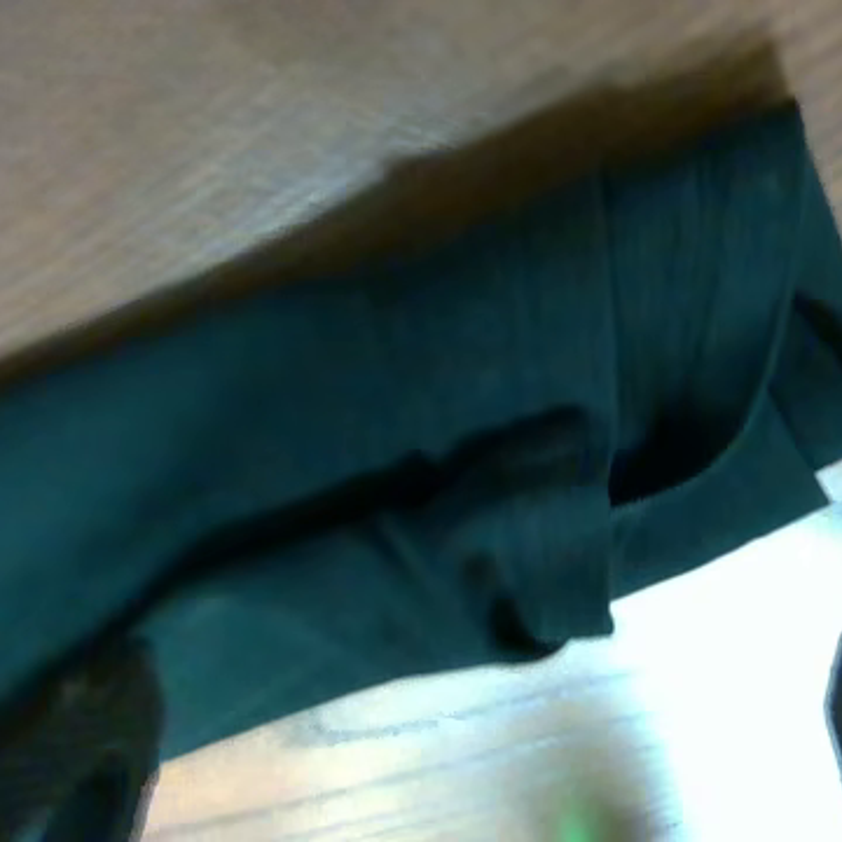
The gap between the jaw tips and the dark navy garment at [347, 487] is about 10 centimetres.
